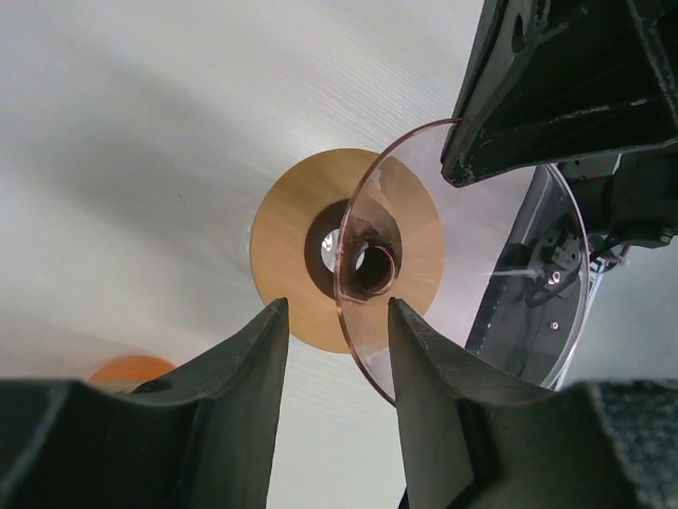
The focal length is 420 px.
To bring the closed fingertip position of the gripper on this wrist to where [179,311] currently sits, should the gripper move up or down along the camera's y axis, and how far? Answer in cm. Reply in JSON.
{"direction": "down", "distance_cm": 2.7}

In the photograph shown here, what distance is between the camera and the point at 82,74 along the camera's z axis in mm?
321

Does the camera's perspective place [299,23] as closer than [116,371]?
No

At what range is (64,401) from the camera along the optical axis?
0.116 feet

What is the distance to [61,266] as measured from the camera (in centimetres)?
31.8

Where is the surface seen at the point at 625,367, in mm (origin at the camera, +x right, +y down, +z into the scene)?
(356, 138, 516)

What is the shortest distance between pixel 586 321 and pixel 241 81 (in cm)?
46.6

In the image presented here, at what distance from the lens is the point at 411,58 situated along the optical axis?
41.7 centimetres

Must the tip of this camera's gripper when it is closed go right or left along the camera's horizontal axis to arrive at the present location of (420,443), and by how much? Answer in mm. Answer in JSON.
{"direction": "right", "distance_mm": 19}

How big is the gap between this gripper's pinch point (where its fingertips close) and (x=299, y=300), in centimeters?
8.5

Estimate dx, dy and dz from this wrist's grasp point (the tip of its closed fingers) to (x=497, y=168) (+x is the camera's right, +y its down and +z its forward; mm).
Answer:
(63, -53, 15)

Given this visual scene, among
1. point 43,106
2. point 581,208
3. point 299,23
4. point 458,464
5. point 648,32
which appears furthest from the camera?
point 581,208

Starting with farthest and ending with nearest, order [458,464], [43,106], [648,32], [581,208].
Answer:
[581,208], [43,106], [648,32], [458,464]

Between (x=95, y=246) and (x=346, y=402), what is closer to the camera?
(x=95, y=246)

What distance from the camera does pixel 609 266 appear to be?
50.3 centimetres

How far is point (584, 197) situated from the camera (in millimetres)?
426

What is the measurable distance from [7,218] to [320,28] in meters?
0.306

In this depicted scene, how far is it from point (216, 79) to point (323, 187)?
192 millimetres

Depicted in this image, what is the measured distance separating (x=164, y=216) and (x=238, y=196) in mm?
63

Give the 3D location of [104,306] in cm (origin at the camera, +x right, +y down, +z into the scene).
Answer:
(-19.0, 3.9, 32.8)

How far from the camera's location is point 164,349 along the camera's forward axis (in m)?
0.342

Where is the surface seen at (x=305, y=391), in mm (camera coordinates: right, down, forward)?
(-34, 124, 382)

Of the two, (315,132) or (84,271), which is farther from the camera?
(315,132)

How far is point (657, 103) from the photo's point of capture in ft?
0.400

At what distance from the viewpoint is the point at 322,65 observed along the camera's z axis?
1.267 ft

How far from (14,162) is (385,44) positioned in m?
0.336

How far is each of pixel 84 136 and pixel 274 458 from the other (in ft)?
1.035
